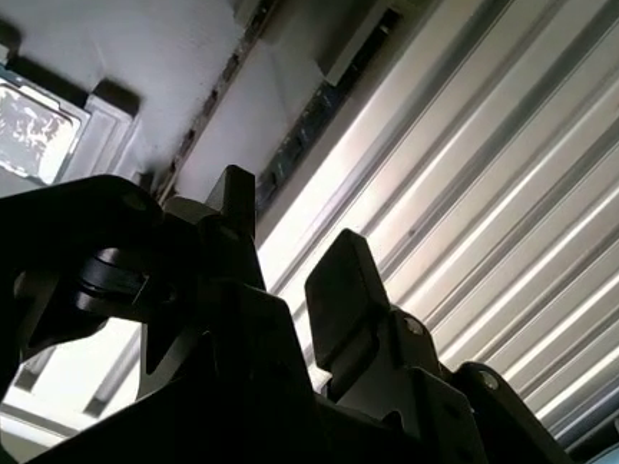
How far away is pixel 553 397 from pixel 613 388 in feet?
0.110

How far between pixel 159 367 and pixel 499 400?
0.063m

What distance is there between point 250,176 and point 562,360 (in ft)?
0.791

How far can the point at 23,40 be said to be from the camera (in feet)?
0.640

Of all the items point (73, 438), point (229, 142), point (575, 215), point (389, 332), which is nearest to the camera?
point (73, 438)

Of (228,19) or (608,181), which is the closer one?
(228,19)

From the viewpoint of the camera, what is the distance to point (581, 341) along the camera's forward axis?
30.7 cm

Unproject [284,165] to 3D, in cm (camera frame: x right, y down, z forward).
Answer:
(-1.0, -2.7, 22.9)

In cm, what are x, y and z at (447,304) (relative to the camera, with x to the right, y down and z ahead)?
(6.8, 3.6, 28.5)

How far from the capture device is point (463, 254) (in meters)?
0.271

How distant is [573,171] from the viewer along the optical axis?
254 millimetres

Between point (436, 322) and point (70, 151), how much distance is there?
0.191m

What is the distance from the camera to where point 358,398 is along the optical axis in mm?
113

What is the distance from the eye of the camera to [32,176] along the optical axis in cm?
20.9

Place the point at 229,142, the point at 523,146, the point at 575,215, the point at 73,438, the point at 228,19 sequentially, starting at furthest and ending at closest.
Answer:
1. the point at 575,215
2. the point at 523,146
3. the point at 229,142
4. the point at 228,19
5. the point at 73,438

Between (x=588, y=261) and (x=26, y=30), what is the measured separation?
10.34 inches

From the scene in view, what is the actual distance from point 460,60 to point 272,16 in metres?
0.077

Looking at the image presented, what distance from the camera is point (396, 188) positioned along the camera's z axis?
250mm

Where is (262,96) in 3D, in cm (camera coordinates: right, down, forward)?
(-1.8, -5.1, 21.5)

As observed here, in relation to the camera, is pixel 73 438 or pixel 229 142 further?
pixel 229 142

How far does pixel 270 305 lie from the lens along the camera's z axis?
9.4cm

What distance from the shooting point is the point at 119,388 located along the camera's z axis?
11.54 inches

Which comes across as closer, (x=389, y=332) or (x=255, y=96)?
(x=389, y=332)
